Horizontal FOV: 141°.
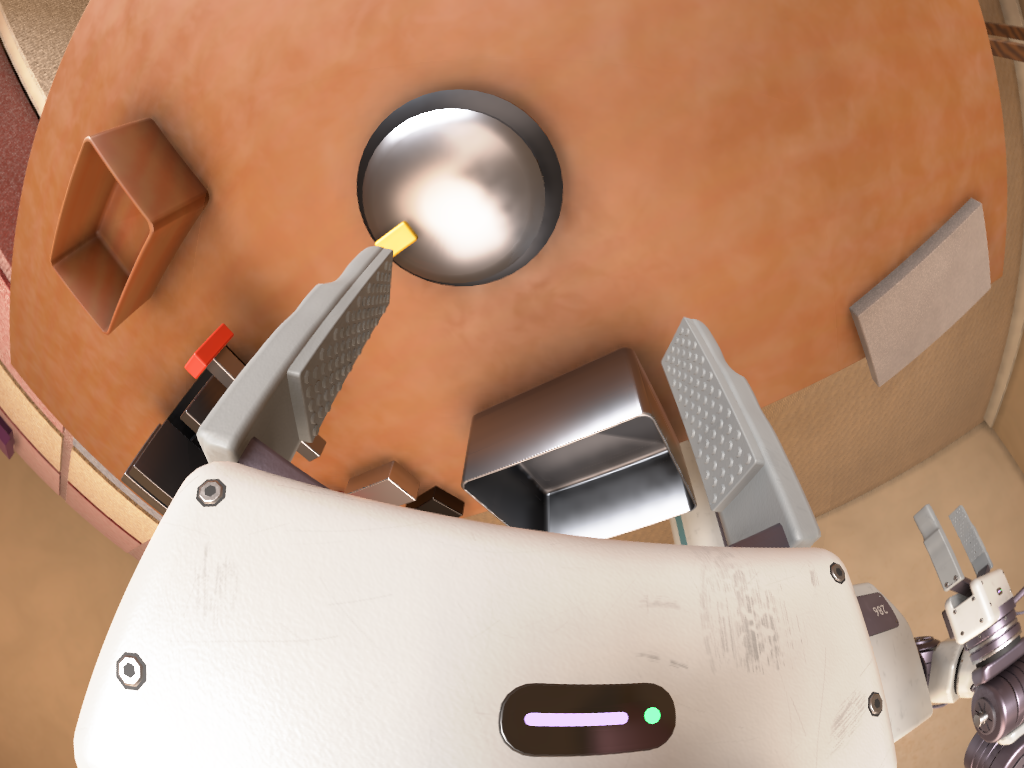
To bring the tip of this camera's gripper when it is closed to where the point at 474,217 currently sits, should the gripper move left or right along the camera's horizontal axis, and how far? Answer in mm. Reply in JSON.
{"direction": "left", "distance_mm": 33}

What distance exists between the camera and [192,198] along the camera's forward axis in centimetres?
25.4

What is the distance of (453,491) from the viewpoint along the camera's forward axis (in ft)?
1.702

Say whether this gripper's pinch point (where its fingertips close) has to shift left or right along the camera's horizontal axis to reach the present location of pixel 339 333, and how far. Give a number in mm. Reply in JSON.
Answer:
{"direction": "left", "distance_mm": 51}

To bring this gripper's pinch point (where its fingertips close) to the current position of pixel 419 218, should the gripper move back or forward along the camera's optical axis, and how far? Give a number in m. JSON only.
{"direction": "forward", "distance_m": 0.109}

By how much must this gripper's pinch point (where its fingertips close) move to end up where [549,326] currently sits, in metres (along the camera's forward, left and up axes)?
(0.214, -0.023, 0.023)

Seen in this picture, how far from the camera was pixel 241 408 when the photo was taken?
0.066 meters

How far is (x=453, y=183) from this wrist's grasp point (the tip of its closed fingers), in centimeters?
14.3

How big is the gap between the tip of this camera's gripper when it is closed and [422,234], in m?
0.154

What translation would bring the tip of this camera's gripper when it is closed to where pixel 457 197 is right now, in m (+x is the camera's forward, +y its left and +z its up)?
(0.099, 0.043, 0.091)

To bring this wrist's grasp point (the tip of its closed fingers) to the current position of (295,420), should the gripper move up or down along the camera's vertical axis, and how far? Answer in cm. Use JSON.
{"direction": "down", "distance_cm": 3.5}

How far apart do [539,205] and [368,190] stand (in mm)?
114

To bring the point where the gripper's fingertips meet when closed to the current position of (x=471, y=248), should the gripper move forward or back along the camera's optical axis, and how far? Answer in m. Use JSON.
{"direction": "forward", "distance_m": 0.123}

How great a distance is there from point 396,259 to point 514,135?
0.391ft

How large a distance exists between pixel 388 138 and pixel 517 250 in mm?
115

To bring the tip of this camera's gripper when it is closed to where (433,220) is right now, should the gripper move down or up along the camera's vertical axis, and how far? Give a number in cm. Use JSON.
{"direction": "up", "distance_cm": 7.9}

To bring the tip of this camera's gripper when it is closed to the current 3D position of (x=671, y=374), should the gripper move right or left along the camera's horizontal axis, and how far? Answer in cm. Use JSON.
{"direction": "right", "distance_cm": 4.9}

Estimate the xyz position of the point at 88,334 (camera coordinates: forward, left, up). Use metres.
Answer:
(0.379, 0.621, 0.073)

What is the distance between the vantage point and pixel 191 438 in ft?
1.416

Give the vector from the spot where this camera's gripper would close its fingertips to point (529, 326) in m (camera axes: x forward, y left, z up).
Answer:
(0.215, -0.006, 0.023)
